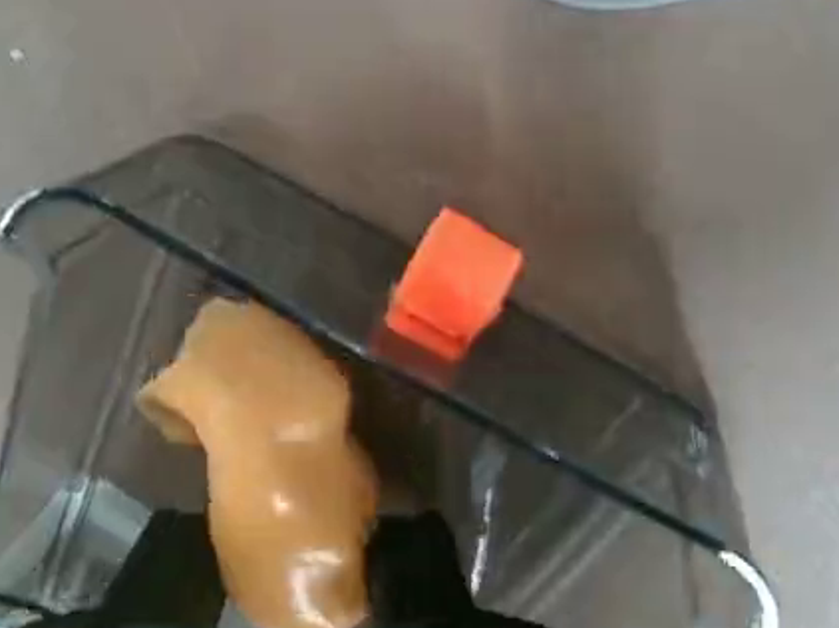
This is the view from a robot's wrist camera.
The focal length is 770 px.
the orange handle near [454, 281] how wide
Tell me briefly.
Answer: Just about 0.016 meters.
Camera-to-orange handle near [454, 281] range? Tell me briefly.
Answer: The camera is 0.114 meters from the orange handle near [454, 281].
